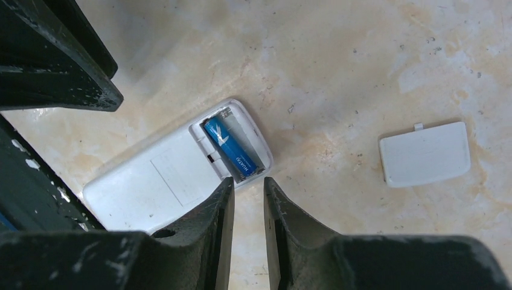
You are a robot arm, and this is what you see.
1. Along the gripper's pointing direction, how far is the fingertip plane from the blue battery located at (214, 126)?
1.3 inches.
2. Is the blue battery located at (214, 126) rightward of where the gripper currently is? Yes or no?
No.
